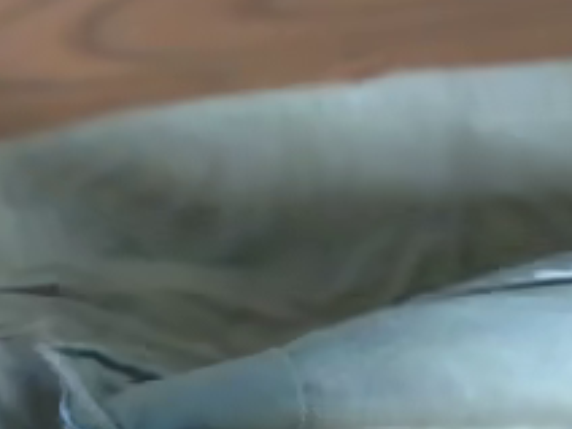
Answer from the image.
As far as I can tell, the point at column 87, row 157 is 45.8 cm from the camera.
From where the picture was taken, the point at column 454, row 217 is about 48.5 cm away.
Seen from the camera, the point at column 152, row 203 lies at a depth of 45.2 cm.
Measured from the camera, the point at column 298, row 206 is 46.9 cm away.
The z-distance from the camera to the point at column 424, row 236 is 47.3 cm.
As the crow flies, the point at column 152, row 203 to the point at column 454, row 217 is 16.1 cm.
